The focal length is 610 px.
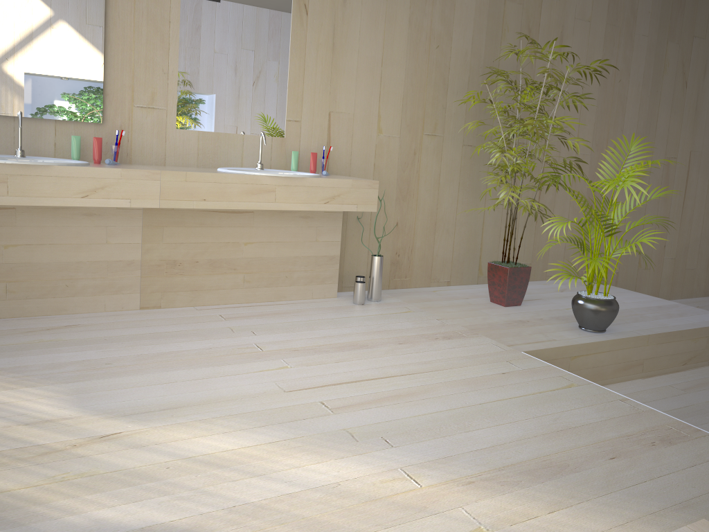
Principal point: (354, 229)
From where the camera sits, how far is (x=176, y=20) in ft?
10.9

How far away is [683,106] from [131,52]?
4.81m

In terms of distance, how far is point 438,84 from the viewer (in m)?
4.22

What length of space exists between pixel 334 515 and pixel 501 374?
52.7 inches

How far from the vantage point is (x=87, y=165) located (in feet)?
9.21

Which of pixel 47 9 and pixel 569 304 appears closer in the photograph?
pixel 47 9

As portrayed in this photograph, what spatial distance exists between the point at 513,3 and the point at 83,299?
3.49 meters

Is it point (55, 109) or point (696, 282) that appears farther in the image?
point (696, 282)

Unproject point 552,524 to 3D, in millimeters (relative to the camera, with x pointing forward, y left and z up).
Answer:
(1595, -516, -767)

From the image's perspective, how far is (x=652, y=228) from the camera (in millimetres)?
5621

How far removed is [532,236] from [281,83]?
2.40 meters

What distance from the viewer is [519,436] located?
2100 mm

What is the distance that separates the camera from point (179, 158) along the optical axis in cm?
343

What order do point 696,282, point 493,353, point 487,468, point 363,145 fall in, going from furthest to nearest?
point 696,282 → point 363,145 → point 493,353 → point 487,468

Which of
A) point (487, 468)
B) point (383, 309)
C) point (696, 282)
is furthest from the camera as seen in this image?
point (696, 282)

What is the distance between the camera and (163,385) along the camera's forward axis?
2.31 meters

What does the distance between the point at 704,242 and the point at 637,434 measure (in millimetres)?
4632

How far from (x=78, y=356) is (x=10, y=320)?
67 cm

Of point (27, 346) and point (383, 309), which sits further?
point (383, 309)

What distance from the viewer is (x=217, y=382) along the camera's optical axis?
93.6 inches

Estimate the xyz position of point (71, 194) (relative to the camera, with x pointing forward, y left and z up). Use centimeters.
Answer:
(269, 124, 15)

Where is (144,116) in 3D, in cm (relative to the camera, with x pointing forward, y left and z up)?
(330, 113, 61)

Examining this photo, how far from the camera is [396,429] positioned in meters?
2.08
